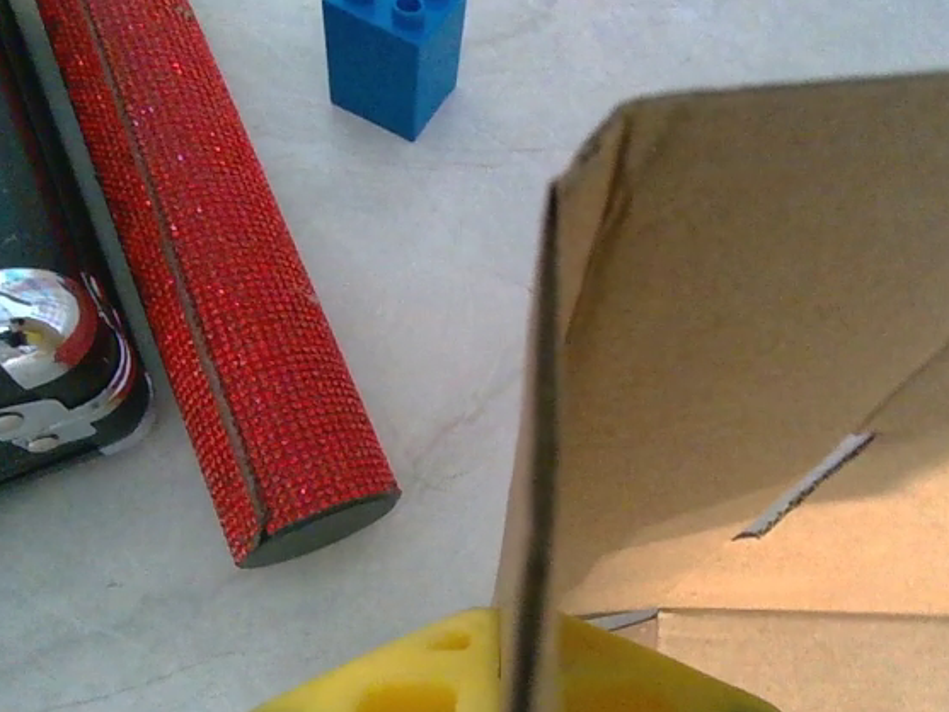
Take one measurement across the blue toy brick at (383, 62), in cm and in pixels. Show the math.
Physical span ≈ 4.2 cm
Edge pixels: (327, 62), (459, 62)
Span in pixels = 459 − 327 = 132 px
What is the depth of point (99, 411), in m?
0.137
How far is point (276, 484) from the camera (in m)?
0.135
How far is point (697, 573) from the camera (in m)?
0.155
